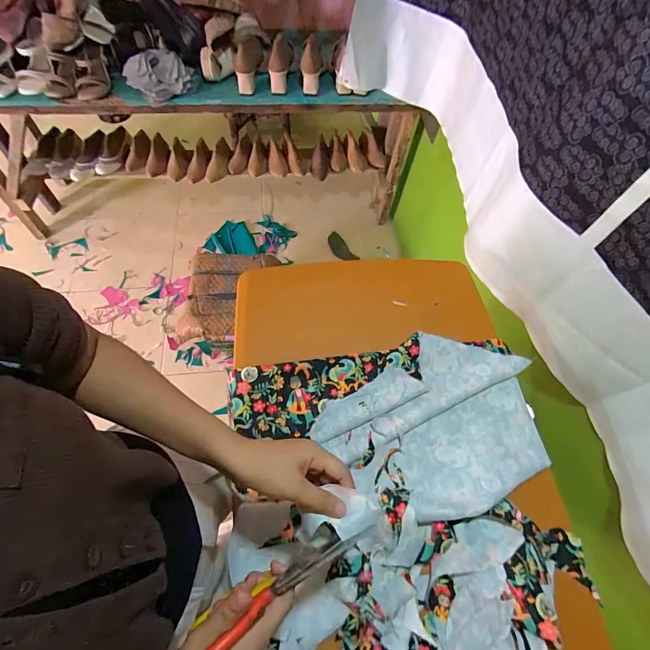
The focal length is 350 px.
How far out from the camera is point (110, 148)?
4.714ft

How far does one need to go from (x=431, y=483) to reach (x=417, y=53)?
3.704 feet

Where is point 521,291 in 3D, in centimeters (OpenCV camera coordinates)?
(42.2, -7.3, 75.1)

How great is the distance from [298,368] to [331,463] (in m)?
0.264

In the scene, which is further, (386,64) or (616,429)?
(386,64)

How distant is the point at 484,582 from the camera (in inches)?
18.29

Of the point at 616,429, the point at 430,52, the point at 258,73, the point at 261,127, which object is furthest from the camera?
the point at 261,127

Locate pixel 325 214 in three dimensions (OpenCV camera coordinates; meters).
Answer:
(0.001, -0.570, 1.798)

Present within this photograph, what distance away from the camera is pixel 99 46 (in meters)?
1.045

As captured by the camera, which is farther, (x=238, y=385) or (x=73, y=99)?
(x=73, y=99)

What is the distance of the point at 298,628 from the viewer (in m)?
0.425

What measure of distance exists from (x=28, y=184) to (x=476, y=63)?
60.33 inches

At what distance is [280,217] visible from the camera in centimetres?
181.8

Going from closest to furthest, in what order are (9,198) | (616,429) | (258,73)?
(616,429), (258,73), (9,198)

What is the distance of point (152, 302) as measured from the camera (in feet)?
4.596

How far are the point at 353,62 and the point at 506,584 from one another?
1.266 meters

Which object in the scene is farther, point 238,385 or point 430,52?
point 430,52

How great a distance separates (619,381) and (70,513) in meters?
0.776

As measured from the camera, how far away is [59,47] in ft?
3.371

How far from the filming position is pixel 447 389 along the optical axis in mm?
586

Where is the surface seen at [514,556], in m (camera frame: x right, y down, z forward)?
(0.255, 0.312, 0.472)

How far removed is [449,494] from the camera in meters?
0.513

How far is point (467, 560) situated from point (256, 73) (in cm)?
135.8
